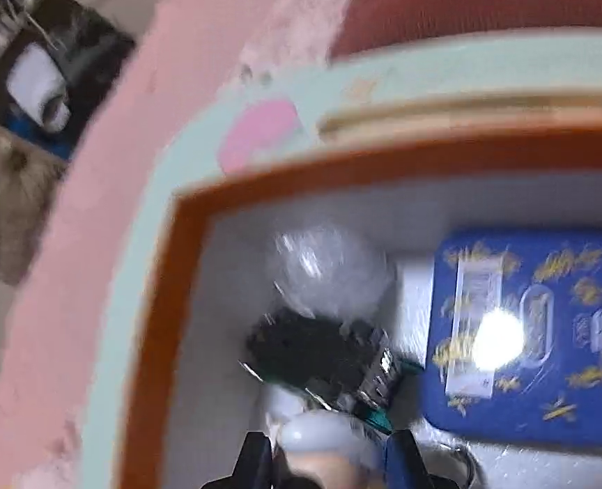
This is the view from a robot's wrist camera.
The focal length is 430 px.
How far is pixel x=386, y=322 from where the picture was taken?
0.148 metres.

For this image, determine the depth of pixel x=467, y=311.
0.118 metres.

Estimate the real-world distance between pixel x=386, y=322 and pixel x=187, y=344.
0.071 metres.

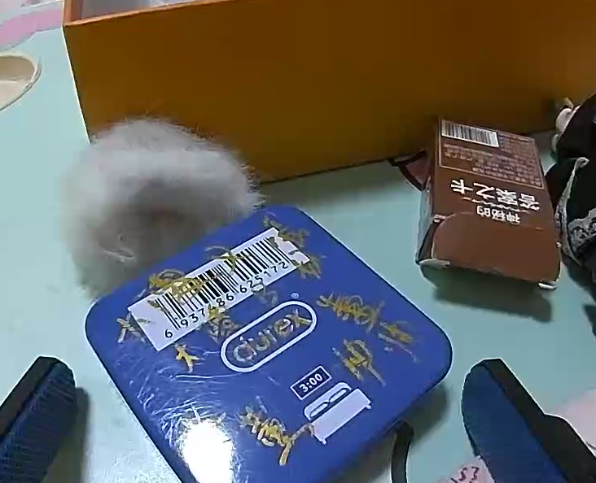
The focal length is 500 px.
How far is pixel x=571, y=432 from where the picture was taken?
0.079 metres.

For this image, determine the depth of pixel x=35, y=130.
0.189 metres.

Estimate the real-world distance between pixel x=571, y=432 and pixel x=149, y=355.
0.086 metres.

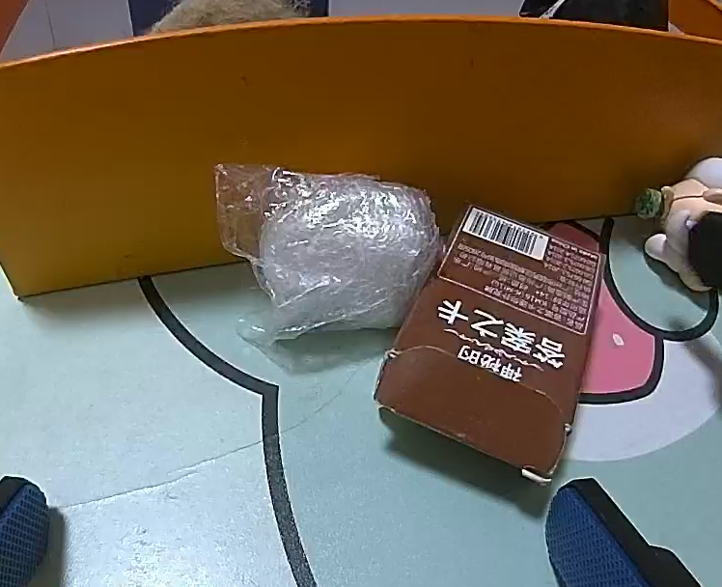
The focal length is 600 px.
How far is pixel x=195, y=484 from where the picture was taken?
0.114 metres.

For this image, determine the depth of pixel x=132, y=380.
0.128 metres.

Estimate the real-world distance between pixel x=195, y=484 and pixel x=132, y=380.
0.030 metres.

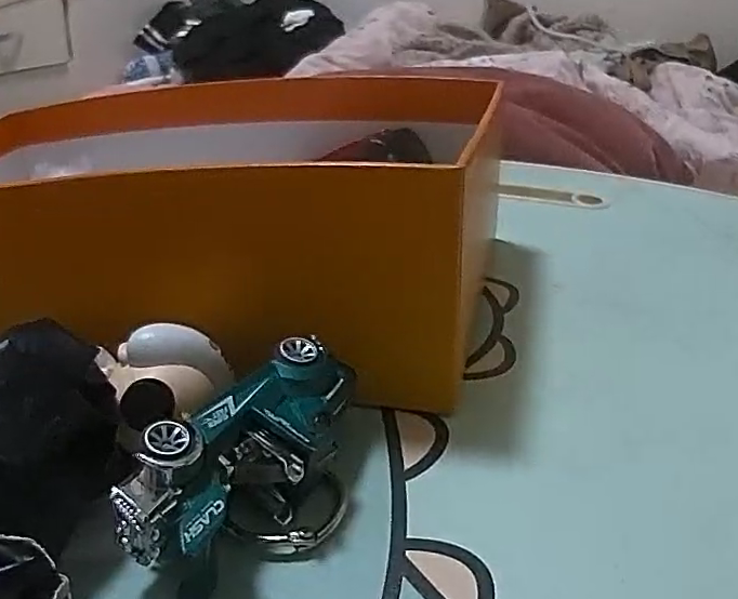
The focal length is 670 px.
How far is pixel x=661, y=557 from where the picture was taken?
0.128 metres.

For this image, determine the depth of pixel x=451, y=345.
0.163 metres.

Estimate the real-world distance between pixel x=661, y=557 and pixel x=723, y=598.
0.017 metres.

